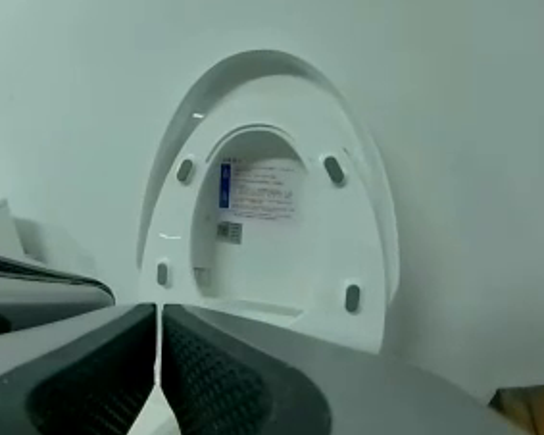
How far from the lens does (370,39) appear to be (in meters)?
0.455

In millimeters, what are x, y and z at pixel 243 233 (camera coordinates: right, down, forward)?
(-50, 30, 535)

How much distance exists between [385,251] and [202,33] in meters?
0.494

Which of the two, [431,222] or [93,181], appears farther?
[93,181]

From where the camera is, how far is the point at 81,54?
0.543m

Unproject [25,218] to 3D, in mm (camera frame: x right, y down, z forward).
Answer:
(-890, 37, 830)

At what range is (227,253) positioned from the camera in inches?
21.49

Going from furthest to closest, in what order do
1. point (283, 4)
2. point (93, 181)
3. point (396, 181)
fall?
point (93, 181)
point (396, 181)
point (283, 4)

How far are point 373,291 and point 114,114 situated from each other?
63.9cm

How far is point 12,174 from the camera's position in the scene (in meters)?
0.757

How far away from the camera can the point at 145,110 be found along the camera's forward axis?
0.578m

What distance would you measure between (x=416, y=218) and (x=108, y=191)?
71.1 centimetres

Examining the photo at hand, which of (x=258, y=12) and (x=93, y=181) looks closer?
(x=258, y=12)

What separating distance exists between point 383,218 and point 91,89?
68.7cm

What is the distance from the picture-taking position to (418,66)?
18.19 inches

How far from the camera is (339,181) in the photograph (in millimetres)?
446

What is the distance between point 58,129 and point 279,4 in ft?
2.189

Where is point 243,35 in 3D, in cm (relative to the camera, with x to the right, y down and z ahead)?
(-3.5, -33.1, 48.1)

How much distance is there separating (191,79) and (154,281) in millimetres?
400

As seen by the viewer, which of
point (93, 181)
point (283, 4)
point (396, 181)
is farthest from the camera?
point (93, 181)

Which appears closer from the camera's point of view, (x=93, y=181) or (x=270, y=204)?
(x=270, y=204)

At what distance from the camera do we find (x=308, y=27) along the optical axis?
0.460 m

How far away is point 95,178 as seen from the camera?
0.683 metres
